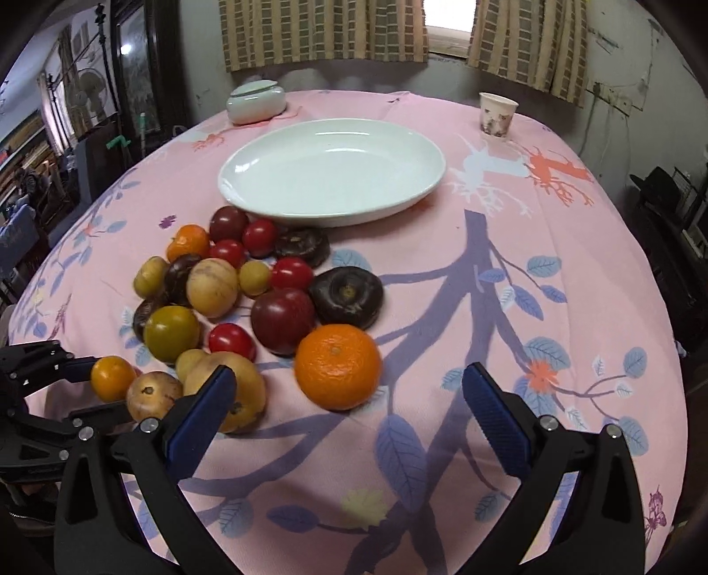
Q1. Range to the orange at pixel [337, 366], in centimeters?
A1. 12.7

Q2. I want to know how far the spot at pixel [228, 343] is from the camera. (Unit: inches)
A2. 5.9

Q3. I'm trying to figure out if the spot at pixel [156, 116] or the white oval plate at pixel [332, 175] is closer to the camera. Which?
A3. white oval plate at pixel [332, 175]

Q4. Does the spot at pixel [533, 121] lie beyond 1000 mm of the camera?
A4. no

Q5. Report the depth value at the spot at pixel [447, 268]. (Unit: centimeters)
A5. 20.9

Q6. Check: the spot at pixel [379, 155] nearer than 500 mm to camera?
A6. yes

